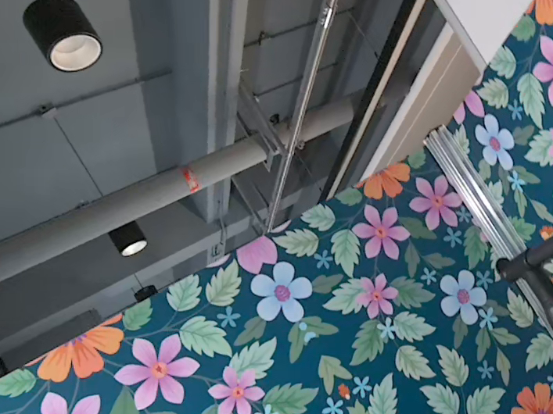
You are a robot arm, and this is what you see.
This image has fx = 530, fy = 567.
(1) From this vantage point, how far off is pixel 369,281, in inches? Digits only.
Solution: 32.4
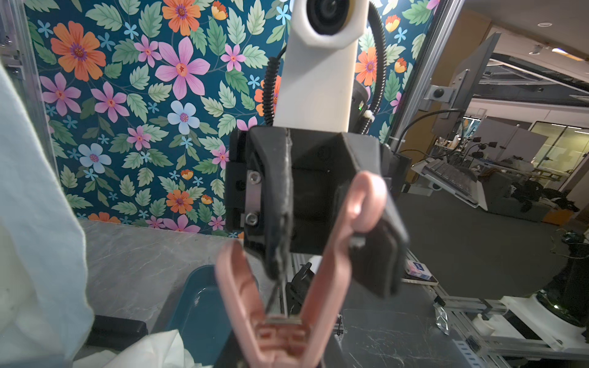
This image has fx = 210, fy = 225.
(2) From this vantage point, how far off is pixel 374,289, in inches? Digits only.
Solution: 2.8
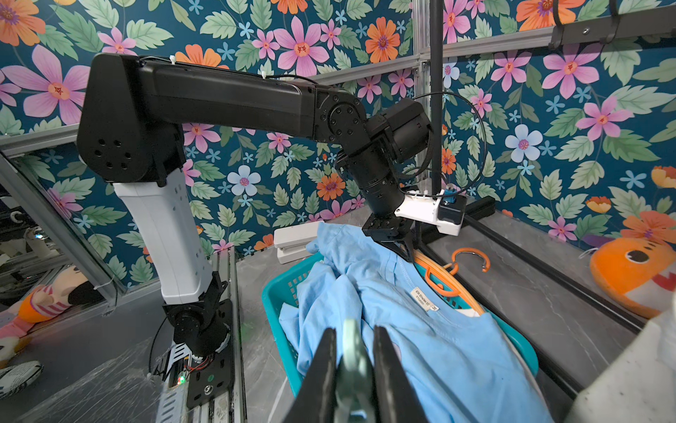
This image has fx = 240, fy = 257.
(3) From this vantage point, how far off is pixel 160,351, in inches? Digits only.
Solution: 19.2
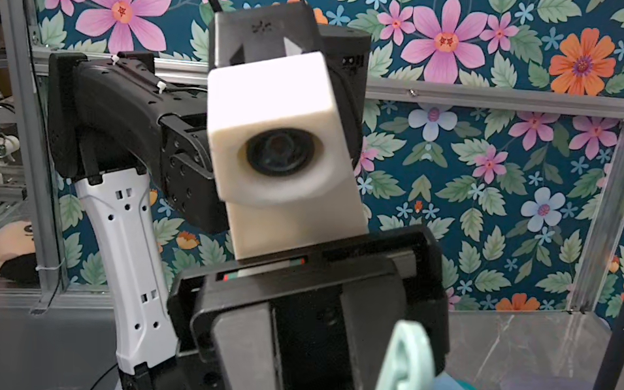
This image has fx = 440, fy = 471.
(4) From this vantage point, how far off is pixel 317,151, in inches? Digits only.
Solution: 4.5
